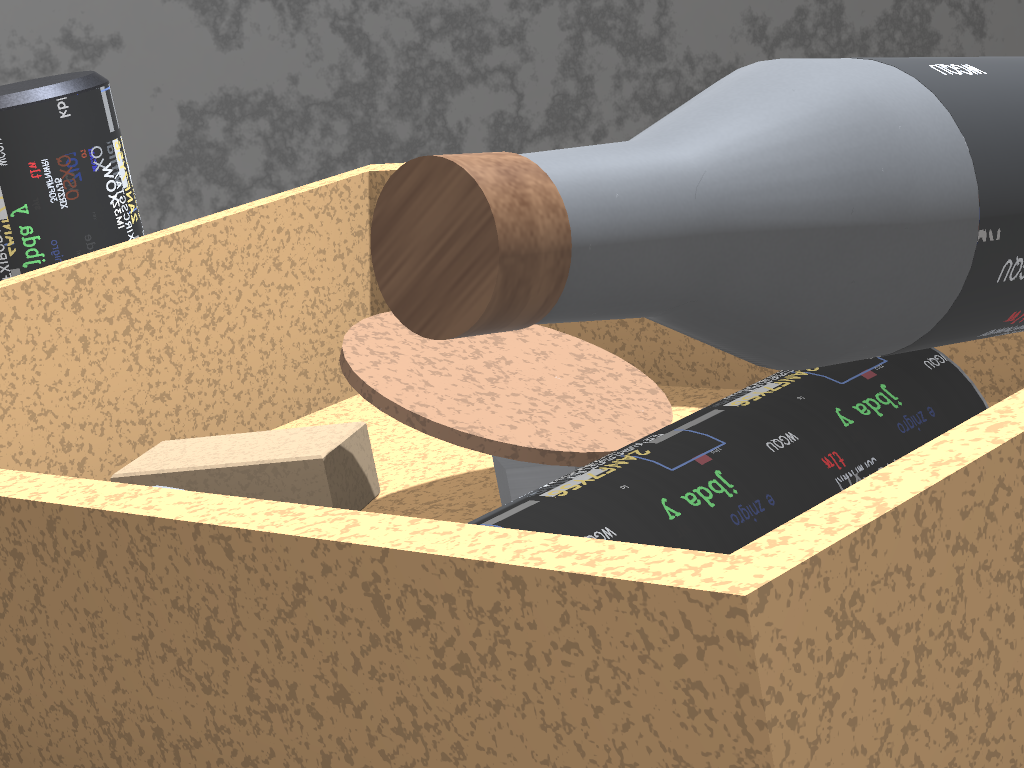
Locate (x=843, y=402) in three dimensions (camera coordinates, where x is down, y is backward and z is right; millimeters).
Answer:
(4, -440, 67)

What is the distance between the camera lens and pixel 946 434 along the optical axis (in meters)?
0.327

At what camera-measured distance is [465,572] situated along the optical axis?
12.34 inches

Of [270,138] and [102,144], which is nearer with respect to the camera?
[102,144]

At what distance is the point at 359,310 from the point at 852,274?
1.193 feet

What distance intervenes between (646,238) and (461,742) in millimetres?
94

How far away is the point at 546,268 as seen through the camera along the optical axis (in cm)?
35.3

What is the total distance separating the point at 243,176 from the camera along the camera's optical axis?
335.5 centimetres

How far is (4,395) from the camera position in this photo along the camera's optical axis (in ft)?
2.117

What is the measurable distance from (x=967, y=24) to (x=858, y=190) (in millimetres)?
3854

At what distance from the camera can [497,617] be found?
1.022 ft

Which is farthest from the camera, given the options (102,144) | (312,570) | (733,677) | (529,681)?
(102,144)

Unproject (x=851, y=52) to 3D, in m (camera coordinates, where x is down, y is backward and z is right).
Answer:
(-0.603, -3.968, 0.617)

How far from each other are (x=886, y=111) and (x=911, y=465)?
10.9cm

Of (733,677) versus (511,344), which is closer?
(733,677)

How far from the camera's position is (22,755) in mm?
423

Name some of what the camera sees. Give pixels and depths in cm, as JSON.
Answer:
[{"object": "coaster", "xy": [505, 390], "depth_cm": 56.4}]

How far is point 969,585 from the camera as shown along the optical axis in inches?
12.31
